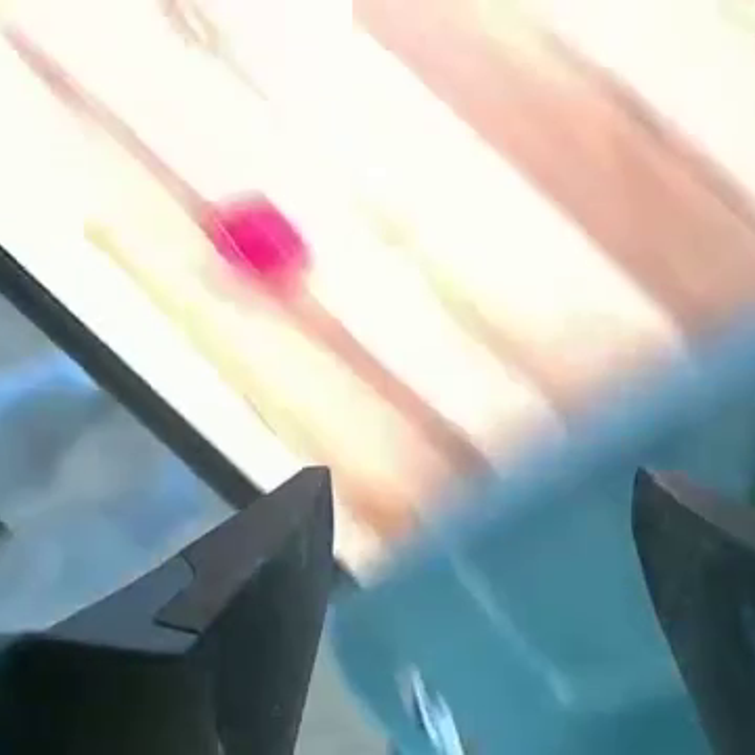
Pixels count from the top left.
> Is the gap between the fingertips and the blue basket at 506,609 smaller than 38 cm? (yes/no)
Yes.
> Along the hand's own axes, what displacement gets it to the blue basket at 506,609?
2.1 cm right / 14.0 cm down / 14.5 cm forward.
